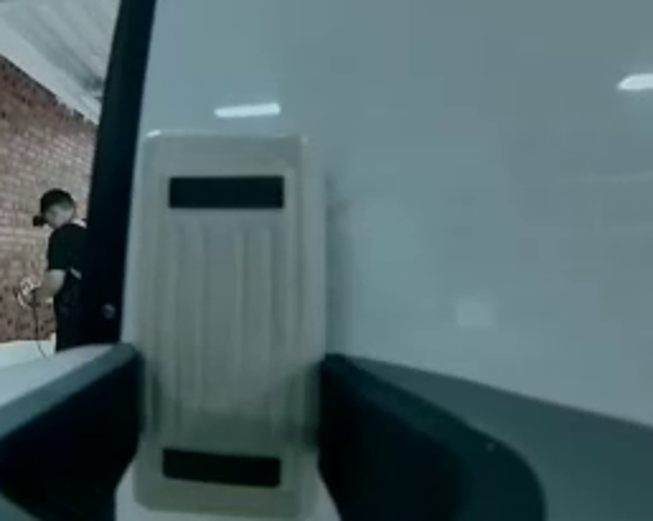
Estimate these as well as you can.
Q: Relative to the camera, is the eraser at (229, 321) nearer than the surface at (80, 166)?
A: yes
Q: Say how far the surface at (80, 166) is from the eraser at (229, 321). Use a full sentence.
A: From the surface at (80, 166) to the eraser at (229, 321) it is 3.703 m.
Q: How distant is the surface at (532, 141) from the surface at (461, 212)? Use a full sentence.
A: In the real scene, the surface at (461, 212) and the surface at (532, 141) are separated by 0.039 m, point to point.
